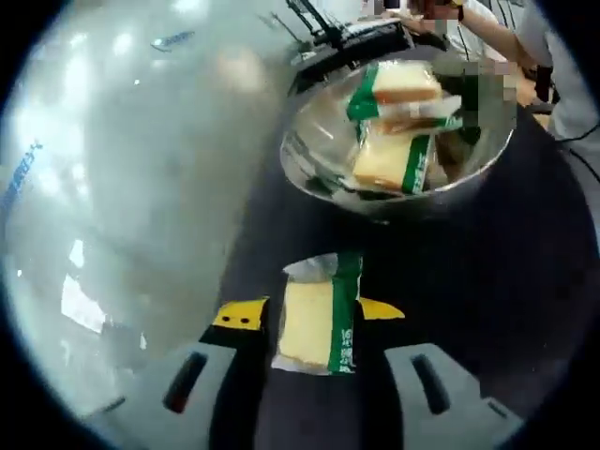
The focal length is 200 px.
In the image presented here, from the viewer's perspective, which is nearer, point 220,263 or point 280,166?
point 220,263

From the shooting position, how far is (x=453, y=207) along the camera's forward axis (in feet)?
0.64

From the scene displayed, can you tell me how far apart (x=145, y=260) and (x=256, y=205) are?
0.927ft

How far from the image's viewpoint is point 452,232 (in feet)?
0.61

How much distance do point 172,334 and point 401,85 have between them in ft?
1.61

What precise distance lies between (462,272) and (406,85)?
200 millimetres

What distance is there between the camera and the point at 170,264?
29.8cm

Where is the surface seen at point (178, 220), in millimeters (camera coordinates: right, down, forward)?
(-253, 3, 335)

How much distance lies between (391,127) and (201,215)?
1.268ft

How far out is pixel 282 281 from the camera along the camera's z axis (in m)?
0.30

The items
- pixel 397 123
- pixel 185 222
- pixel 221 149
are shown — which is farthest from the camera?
pixel 221 149

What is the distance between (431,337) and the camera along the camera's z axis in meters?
0.15

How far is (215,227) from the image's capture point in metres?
0.41

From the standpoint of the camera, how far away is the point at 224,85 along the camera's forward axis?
0.52 metres

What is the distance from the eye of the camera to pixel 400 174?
7.10 inches

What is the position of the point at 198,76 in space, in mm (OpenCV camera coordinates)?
(-329, -436, 420)

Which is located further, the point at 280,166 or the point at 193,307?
the point at 280,166
